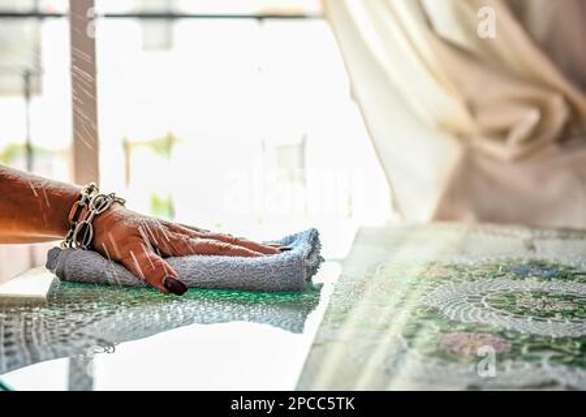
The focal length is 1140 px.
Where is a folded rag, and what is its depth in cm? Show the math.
Location: (205, 269)
Endpoints: (48, 269), (322, 261)
Size in the image = √((322 − 48)² + (269 − 261)²) = 274 px
True size ≈ 24.5 cm
Distance from the camera = focal length × true size / size in the image = 1140 × 24.5 / 274 = 101.9 cm
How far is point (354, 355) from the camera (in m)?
0.852
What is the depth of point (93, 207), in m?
1.074
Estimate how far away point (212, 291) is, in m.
1.029
